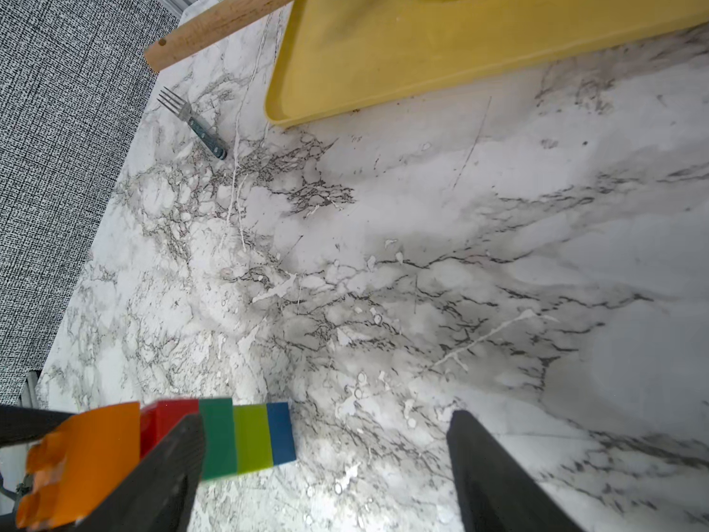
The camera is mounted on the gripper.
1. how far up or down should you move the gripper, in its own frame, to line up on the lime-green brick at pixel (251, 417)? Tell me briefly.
You'd move 7.3 cm down.
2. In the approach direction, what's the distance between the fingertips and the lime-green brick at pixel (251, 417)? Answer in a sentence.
The approach depth from the fingertips to the lime-green brick at pixel (251, 417) is about 6.2 cm.
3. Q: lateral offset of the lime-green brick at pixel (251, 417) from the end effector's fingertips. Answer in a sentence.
Measured sideways from the fingers, the position of the lime-green brick at pixel (251, 417) is 4.2 cm to the left.
